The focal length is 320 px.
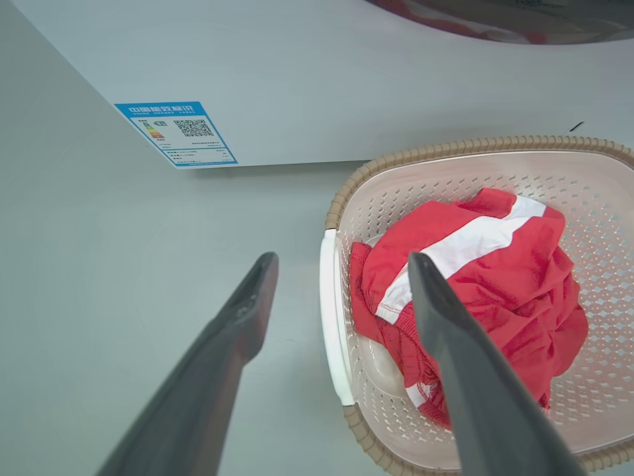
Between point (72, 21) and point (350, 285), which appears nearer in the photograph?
point (72, 21)

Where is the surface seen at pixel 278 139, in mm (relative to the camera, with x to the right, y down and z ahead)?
(-36, -93, 313)

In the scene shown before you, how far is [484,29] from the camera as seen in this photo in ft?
0.562

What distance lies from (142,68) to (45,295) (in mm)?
282

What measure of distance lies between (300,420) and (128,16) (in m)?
0.352

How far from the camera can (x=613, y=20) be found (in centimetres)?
16.0

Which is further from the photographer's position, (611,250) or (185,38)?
(611,250)

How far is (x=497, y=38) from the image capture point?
17.7cm

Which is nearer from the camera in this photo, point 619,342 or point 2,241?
point 619,342

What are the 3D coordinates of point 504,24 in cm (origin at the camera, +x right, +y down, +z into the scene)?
(10.1, -11.6, 16.7)

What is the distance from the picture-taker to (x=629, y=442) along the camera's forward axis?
0.186 metres

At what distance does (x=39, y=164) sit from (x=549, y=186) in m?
0.567

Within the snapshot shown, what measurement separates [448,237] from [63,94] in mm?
502

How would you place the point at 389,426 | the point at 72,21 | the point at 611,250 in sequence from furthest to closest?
the point at 611,250, the point at 389,426, the point at 72,21

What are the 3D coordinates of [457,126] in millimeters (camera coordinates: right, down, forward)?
(134, -106, 302)

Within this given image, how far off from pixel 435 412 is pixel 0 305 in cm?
45.9

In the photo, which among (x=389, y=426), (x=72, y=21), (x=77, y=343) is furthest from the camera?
(x=77, y=343)

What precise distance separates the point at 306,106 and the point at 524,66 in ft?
0.552

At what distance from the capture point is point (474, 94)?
259 millimetres

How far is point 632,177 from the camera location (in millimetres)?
247

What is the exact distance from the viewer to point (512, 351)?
0.824ft

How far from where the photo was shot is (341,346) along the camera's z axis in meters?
0.208

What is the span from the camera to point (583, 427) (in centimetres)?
21.3
